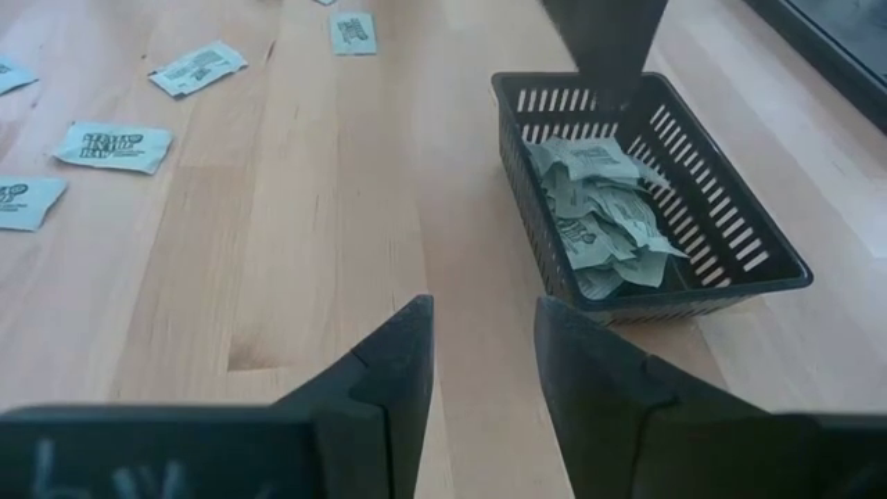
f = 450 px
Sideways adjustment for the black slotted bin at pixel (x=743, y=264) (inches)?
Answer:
Right 5.4 inches.
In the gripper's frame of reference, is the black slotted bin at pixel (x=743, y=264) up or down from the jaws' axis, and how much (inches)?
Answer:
Down 1.1 inches.
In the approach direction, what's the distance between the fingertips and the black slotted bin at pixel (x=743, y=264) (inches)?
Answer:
About 4.2 inches.
